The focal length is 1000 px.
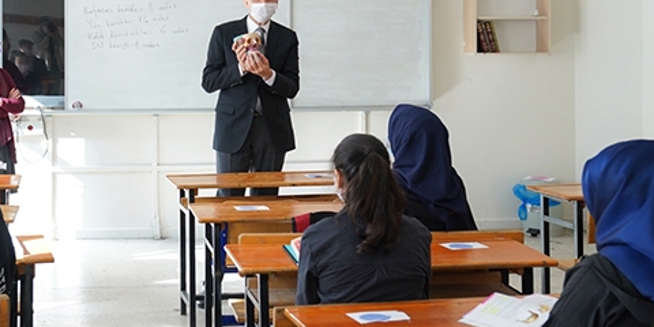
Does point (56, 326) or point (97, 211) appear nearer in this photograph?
point (56, 326)

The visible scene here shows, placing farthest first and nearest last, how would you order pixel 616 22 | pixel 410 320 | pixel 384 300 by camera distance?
pixel 616 22 → pixel 384 300 → pixel 410 320

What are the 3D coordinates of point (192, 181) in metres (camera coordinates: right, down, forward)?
(-0.68, 0.09, 5.01)

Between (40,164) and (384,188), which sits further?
(40,164)

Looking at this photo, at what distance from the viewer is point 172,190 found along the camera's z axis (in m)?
7.74

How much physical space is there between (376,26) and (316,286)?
511 cm

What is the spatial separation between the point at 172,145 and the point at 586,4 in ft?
11.3

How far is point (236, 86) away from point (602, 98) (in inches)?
140

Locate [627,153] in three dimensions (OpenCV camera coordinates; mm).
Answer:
(573, -20, 1910)

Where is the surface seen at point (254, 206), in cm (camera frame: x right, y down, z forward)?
(-31, 19, 431)

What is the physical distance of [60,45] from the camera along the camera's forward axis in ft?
24.1

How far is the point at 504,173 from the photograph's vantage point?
26.5 ft

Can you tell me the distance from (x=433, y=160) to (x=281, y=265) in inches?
38.8

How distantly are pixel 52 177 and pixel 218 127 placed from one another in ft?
8.77

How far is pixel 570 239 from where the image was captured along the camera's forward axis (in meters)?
7.73

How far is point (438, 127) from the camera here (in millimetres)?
3760

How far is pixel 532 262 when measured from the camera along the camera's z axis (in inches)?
118

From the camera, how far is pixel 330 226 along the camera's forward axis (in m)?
2.81

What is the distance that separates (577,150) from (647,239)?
21.4ft

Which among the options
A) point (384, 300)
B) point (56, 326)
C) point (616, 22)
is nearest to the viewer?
point (384, 300)

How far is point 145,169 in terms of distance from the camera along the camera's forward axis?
25.2 ft

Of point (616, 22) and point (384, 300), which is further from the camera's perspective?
point (616, 22)

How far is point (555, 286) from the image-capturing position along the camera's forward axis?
5.89 meters
